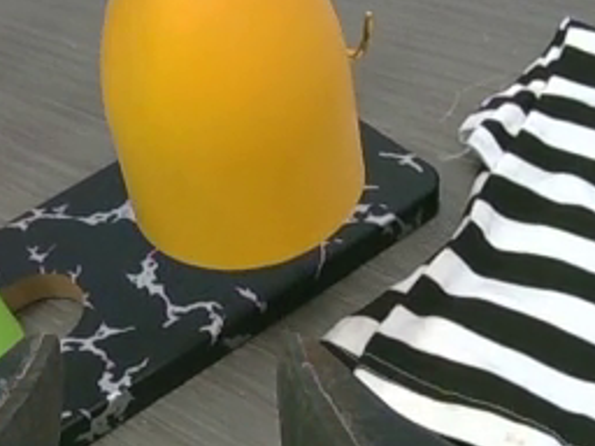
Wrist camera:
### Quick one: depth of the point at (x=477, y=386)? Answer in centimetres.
38.3 cm

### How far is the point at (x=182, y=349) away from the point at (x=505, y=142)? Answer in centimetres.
19.9 cm

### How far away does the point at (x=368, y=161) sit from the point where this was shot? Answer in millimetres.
480 mm

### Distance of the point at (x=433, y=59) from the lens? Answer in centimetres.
56.8 cm

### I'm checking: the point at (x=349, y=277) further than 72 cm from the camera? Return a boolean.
False

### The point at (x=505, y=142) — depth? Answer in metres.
0.482 m

